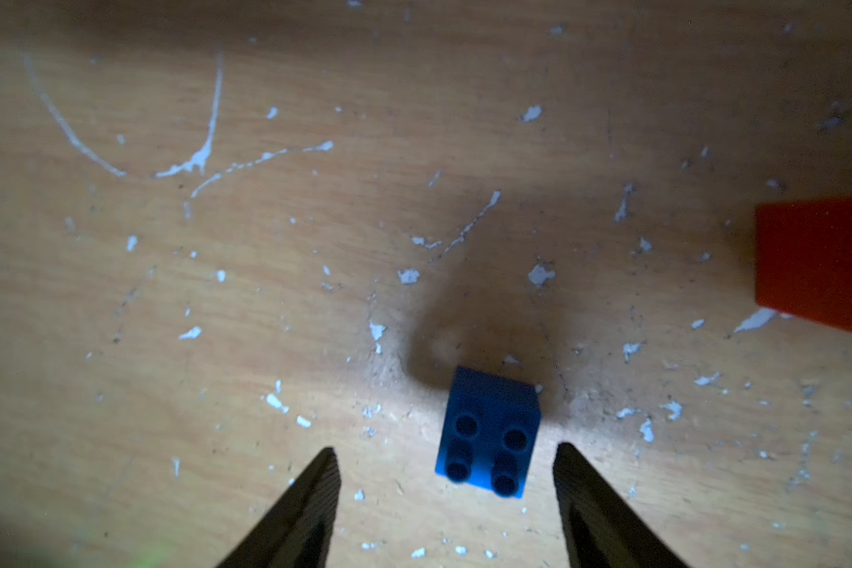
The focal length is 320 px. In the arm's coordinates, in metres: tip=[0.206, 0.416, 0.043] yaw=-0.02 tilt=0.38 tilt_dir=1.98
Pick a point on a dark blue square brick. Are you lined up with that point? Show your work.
Dark blue square brick: at (491, 424)
Where the gripper would land: (446, 438)
Error right in the image: about 0.015 m
Error up in the image: about 0.004 m
Image right, in the arm's axes = (cos(yaw), sin(yaw)) = (cos(-0.02), sin(-0.02)) = (1.000, -0.020)
Image up, in the arm's axes = (-sin(yaw), cos(yaw)) = (0.020, 1.000)
Move = error right * image right + error up * image up = 0.015 * (1.000, -0.020) + 0.004 * (0.020, 1.000) = (0.015, 0.004) m
Target = tip + move = (0.206, 0.416) + (0.015, 0.004) = (0.221, 0.420) m
Distance to move = sqrt(0.015^2 + 0.004^2) = 0.016 m
Lined up (within 0.02 m)? 0.016 < 0.02, so yes
